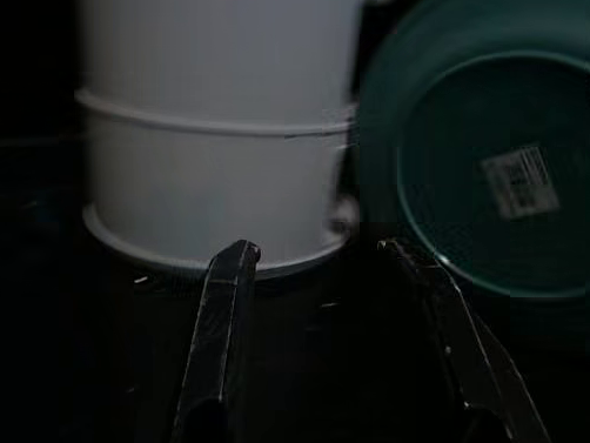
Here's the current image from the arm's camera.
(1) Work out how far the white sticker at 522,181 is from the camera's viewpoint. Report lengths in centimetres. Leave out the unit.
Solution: 25.6
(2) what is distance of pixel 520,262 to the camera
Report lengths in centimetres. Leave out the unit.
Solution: 26.7
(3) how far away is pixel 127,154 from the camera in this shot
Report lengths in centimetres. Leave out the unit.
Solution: 30.7
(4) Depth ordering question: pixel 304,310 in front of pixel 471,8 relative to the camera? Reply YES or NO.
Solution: NO
